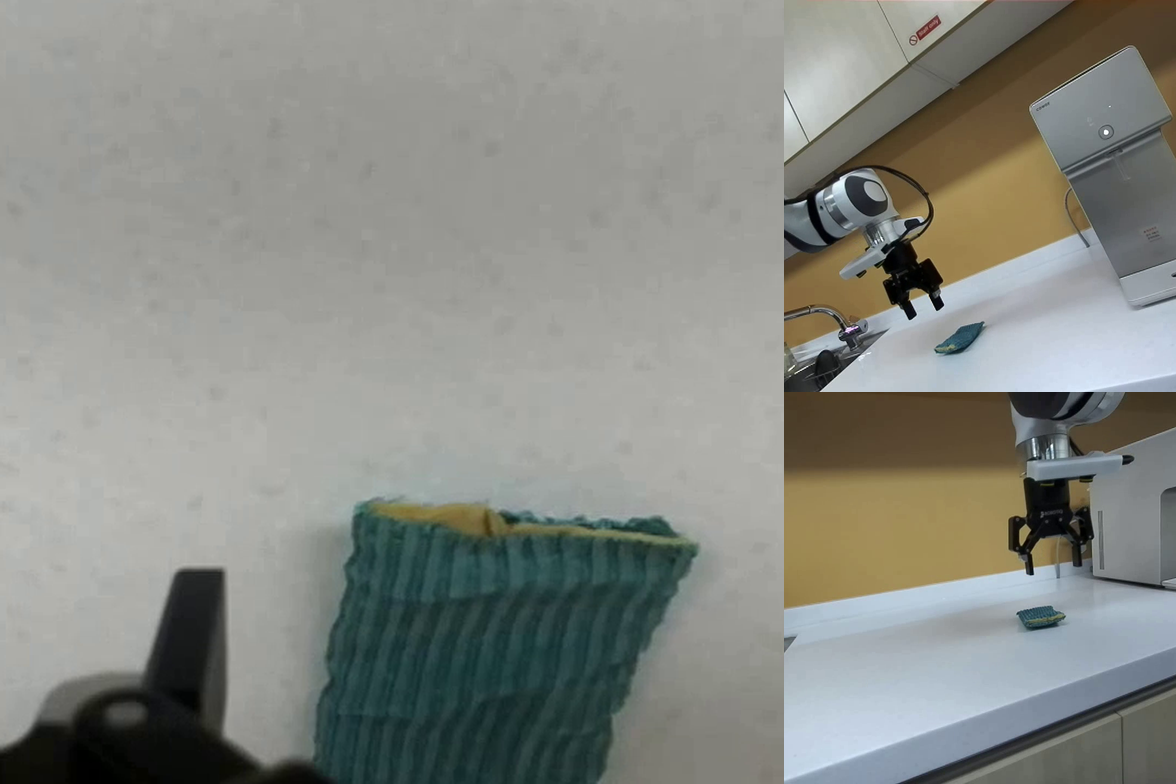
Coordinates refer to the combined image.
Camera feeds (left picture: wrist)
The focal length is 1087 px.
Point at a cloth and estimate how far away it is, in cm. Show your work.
Pixel: (487, 668)
Opposite edges: (327, 648), (629, 689)
Size in the image = sqrt((629 - 327)^2 + (689 - 648)^2) = 305 px
True size ≈ 7.8 cm
Distance from the camera = focal length * true size / size in the image = 1087 * 7.8 / 305 = 27.8 cm
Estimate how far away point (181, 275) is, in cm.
26.2
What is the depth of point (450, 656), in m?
0.268
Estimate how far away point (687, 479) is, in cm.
27.6
